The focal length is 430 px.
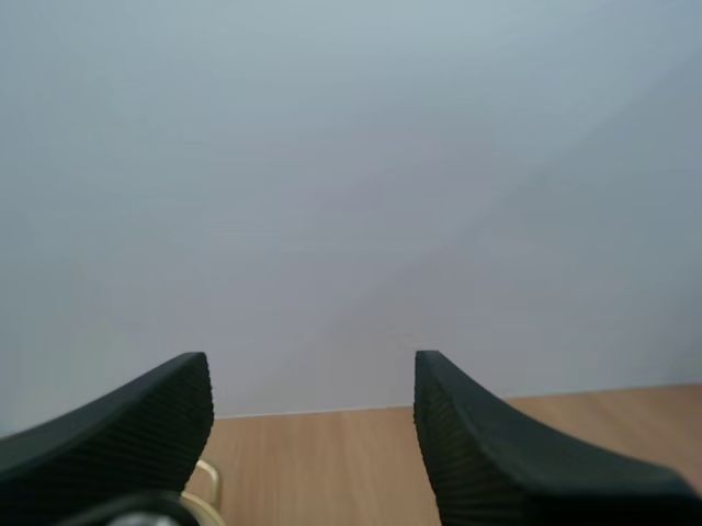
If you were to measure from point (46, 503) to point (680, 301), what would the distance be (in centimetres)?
69.1

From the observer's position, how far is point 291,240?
462mm

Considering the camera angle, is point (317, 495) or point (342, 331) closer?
point (317, 495)

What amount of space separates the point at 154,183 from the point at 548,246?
0.443 metres

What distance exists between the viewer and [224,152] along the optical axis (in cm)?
42.1

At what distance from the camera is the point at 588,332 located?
0.557m

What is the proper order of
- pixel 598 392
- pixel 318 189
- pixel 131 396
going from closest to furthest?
pixel 131 396 < pixel 318 189 < pixel 598 392

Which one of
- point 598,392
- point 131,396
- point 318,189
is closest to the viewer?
point 131,396

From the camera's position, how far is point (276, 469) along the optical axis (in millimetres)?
446

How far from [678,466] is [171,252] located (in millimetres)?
588

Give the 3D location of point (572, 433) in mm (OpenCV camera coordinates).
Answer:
(254, 205, 504)

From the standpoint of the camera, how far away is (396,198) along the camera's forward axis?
0.462 metres

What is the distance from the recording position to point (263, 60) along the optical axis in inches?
15.63

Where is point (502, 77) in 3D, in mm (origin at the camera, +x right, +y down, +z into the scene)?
(148, -190, 435)

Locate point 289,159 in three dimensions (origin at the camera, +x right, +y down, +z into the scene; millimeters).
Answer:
(-71, -104, 432)

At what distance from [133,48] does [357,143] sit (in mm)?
220

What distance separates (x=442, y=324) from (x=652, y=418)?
292 millimetres

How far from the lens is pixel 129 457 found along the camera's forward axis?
81 millimetres

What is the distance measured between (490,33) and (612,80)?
0.490 ft

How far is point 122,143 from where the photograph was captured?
40.4 cm

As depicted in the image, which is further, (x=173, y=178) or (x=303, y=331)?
(x=303, y=331)

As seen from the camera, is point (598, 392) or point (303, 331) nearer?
point (303, 331)

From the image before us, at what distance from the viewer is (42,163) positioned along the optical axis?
1.314 ft
